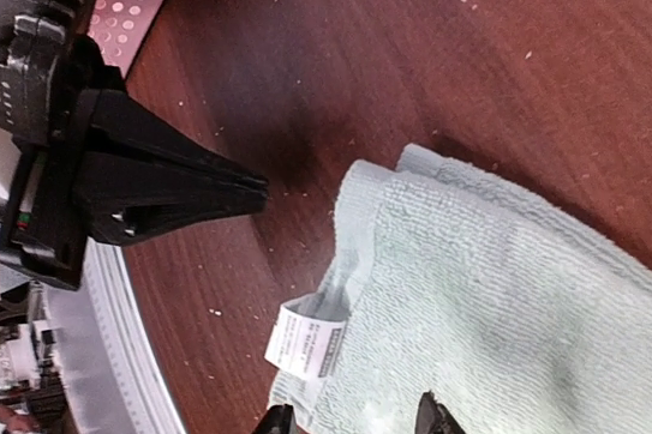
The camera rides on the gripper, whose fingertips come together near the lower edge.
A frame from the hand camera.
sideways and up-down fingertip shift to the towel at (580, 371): 6.5 cm to the right, then 0.4 cm up
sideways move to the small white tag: 1.9 cm to the left
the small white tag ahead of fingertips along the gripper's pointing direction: 4.8 cm
